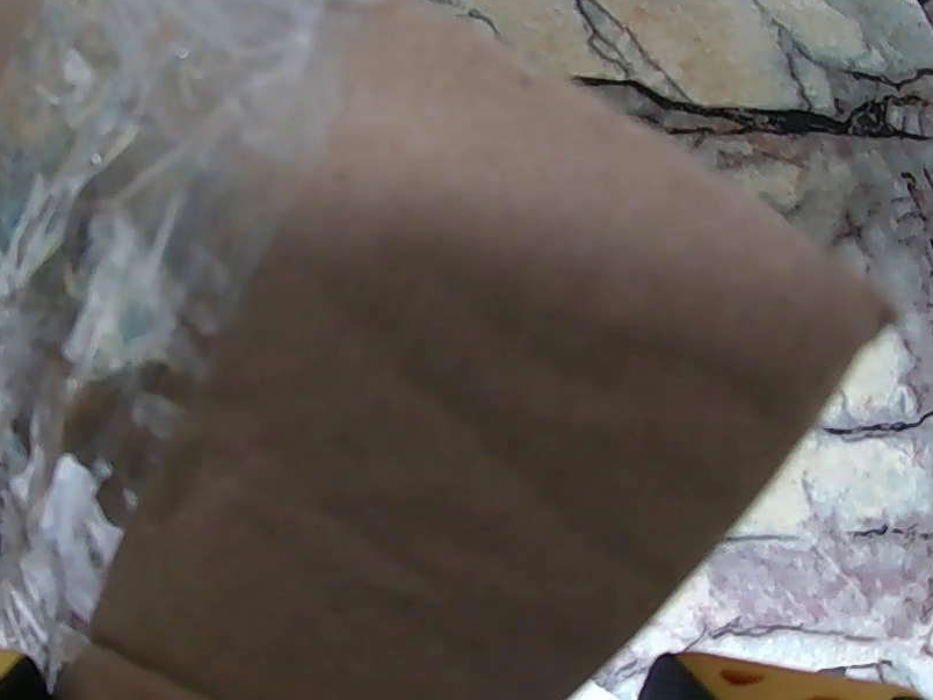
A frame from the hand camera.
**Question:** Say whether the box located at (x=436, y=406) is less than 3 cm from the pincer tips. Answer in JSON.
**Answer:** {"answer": false}

